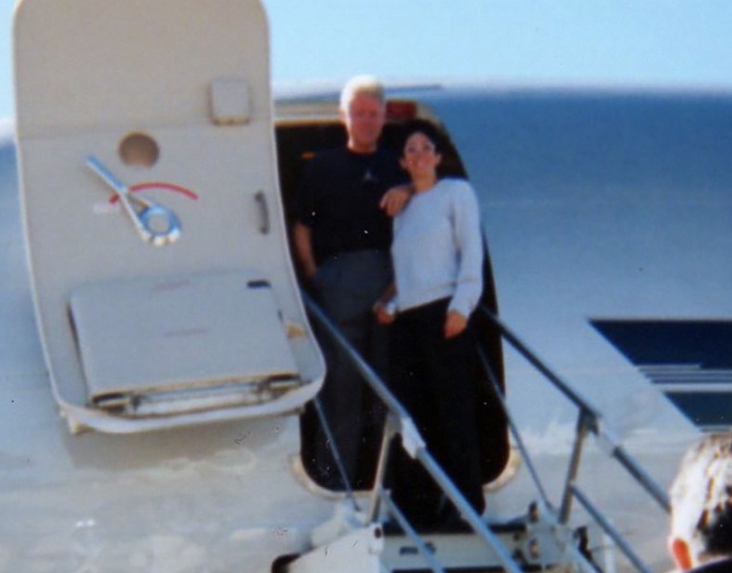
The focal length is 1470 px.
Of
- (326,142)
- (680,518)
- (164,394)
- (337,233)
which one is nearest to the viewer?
(680,518)

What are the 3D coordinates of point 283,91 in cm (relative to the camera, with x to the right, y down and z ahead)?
(-43, -102, 767)

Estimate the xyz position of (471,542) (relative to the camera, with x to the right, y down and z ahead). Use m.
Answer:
(0.44, 1.06, 6.09)

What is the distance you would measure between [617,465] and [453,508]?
779mm

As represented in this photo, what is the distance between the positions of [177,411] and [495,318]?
5.44 feet

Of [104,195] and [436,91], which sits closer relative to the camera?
[104,195]

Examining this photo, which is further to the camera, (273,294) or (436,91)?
(436,91)

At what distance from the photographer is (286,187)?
836 cm

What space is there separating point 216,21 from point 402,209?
1.19 metres

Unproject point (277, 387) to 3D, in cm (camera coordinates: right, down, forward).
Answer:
(-36, 41, 602)

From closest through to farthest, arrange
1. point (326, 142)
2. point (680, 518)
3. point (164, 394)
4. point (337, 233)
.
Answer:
point (680, 518), point (164, 394), point (337, 233), point (326, 142)

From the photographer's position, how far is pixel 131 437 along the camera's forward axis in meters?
6.24

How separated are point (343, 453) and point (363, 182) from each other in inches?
50.6

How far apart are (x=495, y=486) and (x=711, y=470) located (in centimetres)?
457

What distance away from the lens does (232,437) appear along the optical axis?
632 centimetres

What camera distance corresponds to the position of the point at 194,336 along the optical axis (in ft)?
19.8

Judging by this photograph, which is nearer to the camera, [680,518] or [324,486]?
[680,518]

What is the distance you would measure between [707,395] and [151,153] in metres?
2.83

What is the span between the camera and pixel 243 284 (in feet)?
20.7

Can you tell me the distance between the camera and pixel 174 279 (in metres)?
6.26

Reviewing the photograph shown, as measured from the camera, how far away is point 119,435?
246 inches

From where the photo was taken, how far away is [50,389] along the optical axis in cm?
630

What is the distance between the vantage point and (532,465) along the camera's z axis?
21.6 feet
